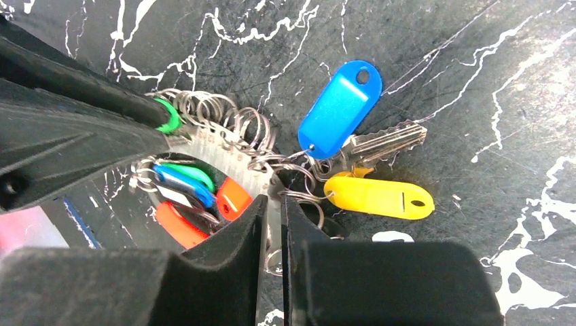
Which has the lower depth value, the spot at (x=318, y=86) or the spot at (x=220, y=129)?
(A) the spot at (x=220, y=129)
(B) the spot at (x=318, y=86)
B
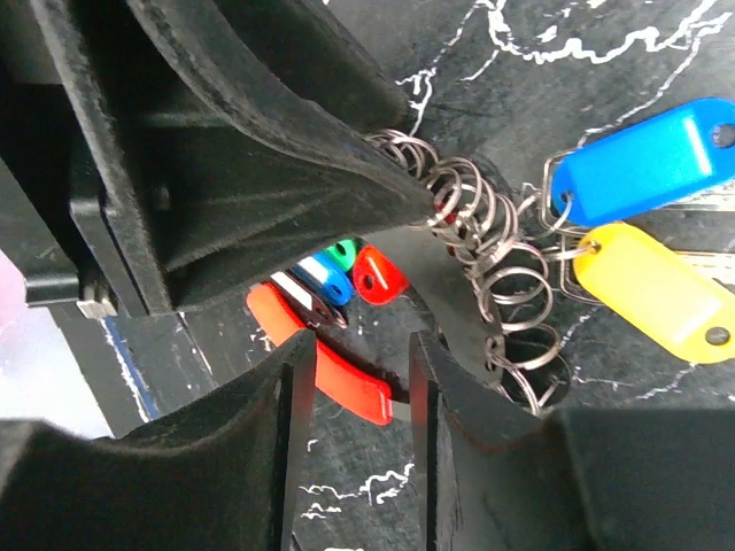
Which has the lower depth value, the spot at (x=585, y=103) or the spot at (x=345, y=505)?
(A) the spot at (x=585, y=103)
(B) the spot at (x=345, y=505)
A
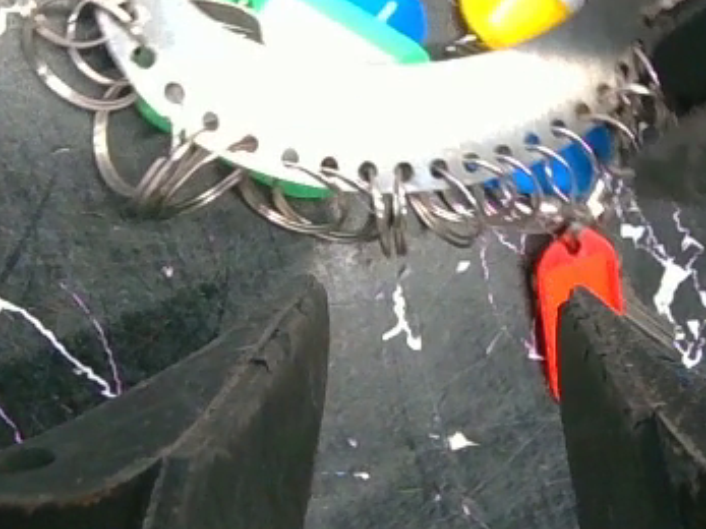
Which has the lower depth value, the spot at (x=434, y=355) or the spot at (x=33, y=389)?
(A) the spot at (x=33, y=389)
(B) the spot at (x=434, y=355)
A
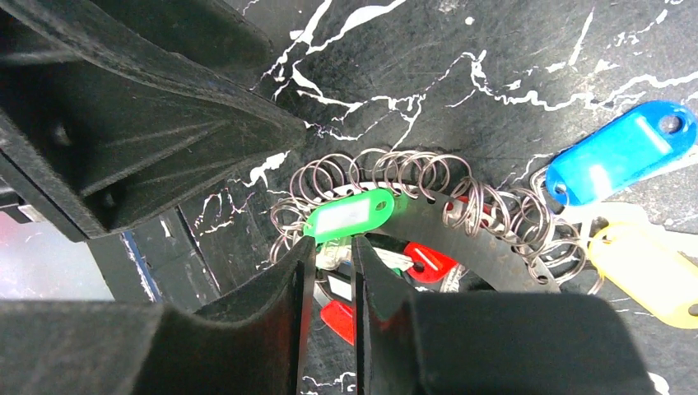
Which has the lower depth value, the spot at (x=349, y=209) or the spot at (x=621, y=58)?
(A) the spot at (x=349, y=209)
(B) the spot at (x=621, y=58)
B
